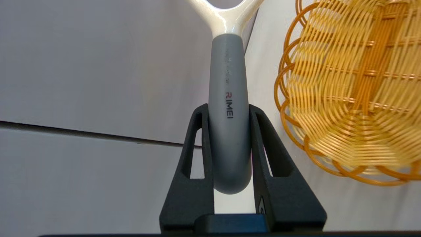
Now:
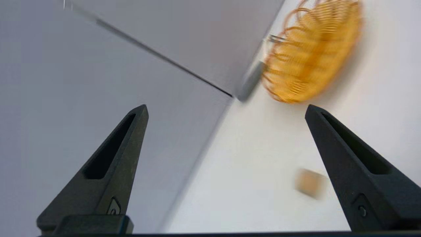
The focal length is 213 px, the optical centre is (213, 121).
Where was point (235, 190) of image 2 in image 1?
out of view
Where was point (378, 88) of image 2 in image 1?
out of view
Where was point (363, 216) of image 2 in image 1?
on the gripper
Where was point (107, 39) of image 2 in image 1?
out of view
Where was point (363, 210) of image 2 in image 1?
on the gripper
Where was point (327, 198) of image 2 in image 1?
out of view
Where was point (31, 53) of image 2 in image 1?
out of view
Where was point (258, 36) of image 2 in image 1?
hidden
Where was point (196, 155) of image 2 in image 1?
out of view
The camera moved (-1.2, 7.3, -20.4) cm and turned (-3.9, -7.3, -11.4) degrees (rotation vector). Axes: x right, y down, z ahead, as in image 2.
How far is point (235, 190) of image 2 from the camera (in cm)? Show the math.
In image 1: out of view, so can't triangulate
Depth ≈ 39.9 cm
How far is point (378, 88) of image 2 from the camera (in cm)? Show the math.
In image 1: out of view, so can't triangulate
Depth ≈ 29.0 cm
